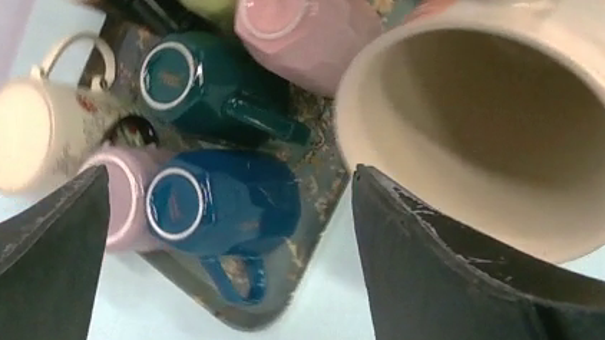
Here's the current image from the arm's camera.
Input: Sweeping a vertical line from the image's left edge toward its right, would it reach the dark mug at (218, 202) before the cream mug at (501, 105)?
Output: Yes.
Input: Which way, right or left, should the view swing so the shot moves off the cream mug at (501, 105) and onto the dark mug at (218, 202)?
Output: Left.
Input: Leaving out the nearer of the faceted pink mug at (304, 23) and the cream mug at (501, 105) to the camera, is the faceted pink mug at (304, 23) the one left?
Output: Yes.
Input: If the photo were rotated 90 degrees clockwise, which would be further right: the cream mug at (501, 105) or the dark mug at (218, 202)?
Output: The cream mug.
